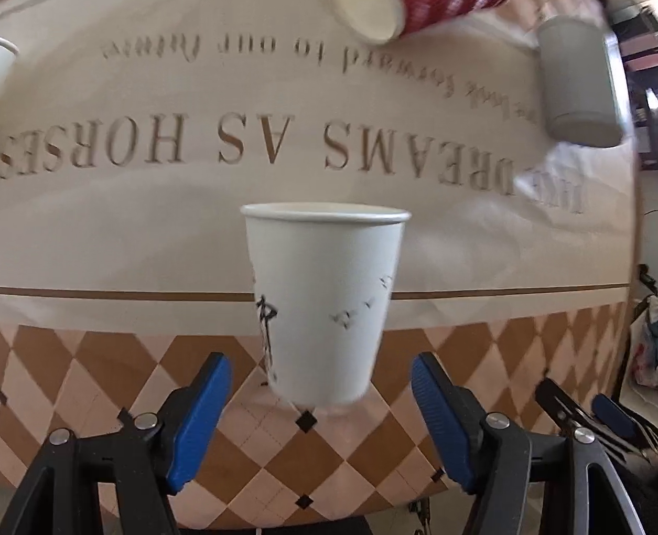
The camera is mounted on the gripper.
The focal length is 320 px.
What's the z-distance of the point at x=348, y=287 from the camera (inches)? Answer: It's 4.9 in away.
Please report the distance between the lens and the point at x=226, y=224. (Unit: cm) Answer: Around 17.3 cm.
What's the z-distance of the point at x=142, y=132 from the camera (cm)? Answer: Roughly 15.2 cm from the viewpoint.
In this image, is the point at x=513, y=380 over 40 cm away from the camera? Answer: Nope
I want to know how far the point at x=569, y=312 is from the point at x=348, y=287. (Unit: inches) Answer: I get 11.3 in.
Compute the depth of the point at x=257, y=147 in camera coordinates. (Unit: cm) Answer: The depth is 17.1 cm.
